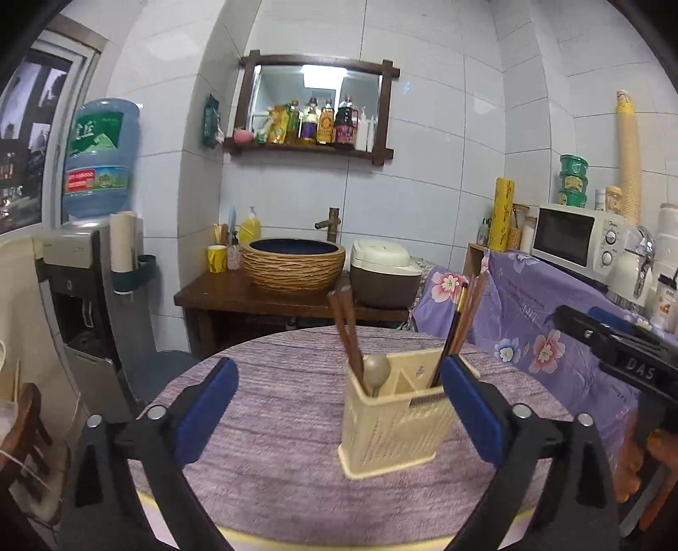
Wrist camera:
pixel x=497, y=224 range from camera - 106 cm
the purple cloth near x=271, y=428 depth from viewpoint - 33 cm
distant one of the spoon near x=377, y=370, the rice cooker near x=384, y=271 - The rice cooker
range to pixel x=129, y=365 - 66 cm
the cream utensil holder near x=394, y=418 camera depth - 23 cm
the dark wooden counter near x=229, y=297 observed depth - 80 cm
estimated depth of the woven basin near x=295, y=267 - 80 cm
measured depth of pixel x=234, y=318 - 107 cm
